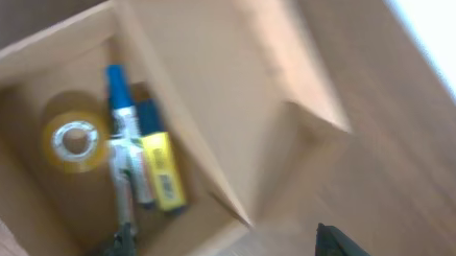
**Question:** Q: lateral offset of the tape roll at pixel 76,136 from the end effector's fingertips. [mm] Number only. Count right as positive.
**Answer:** -141

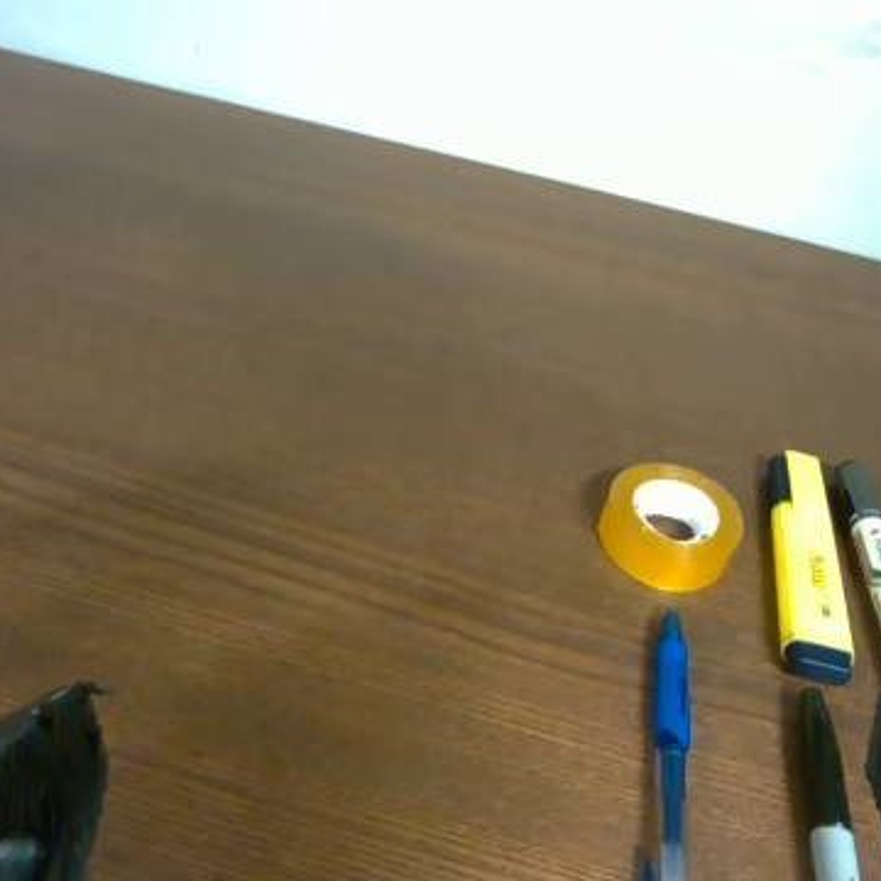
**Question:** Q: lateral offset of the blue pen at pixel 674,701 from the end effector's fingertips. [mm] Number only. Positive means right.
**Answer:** 59

